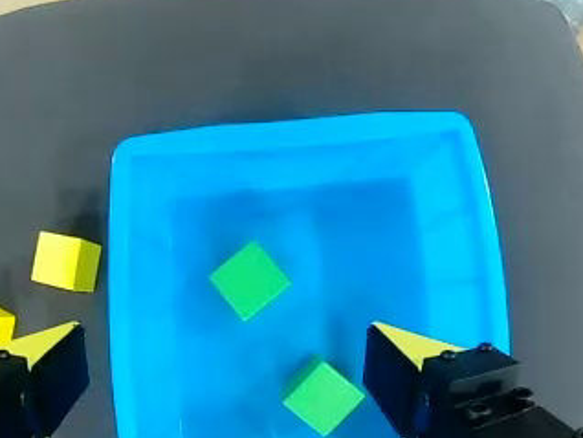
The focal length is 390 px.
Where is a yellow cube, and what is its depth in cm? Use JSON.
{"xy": [66, 261], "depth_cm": 20.2}
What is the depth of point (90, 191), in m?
0.244
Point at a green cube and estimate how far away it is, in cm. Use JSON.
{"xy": [250, 279], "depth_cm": 18.3}
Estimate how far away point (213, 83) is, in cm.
25.7
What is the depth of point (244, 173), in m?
0.196
